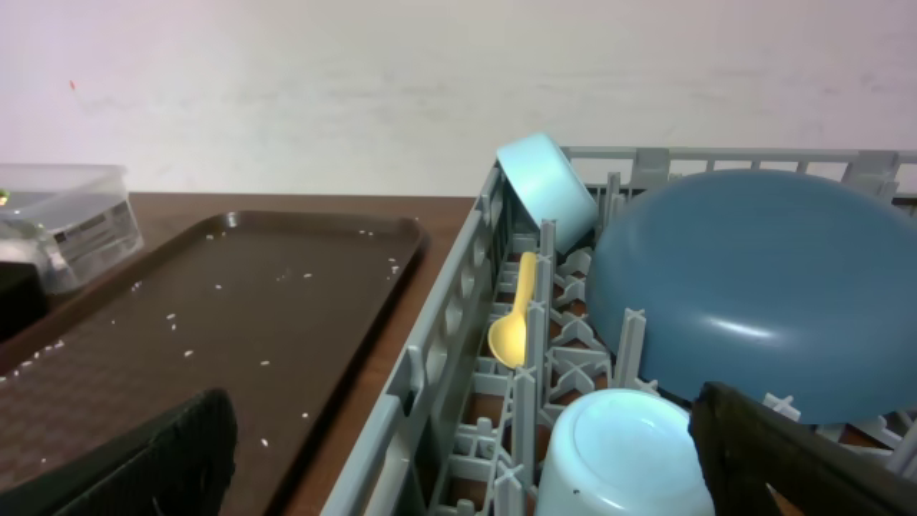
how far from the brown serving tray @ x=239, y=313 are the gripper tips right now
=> 38.6 cm.
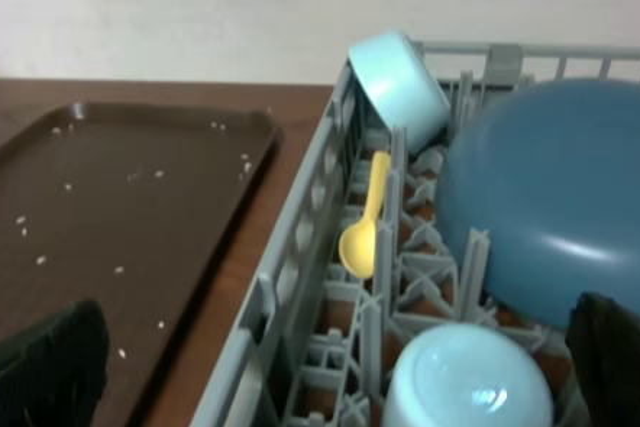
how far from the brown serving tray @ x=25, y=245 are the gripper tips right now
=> 40.3 cm.
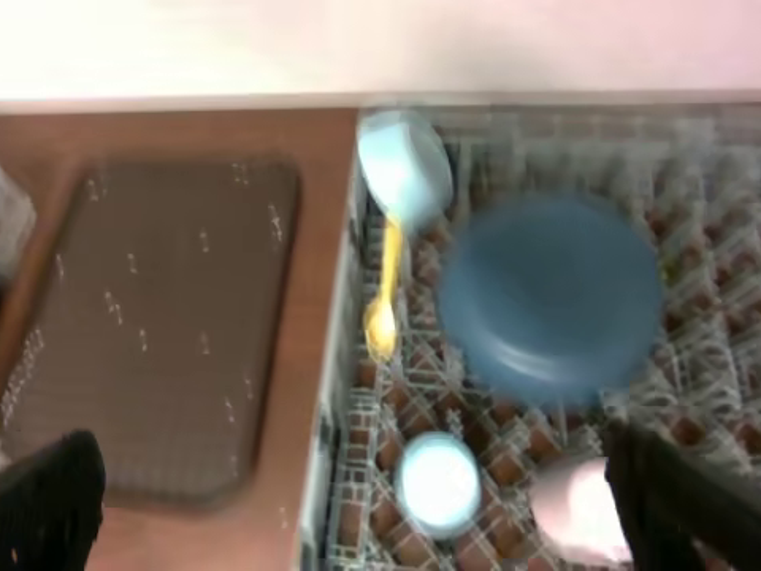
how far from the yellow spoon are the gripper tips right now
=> 42.4 cm.
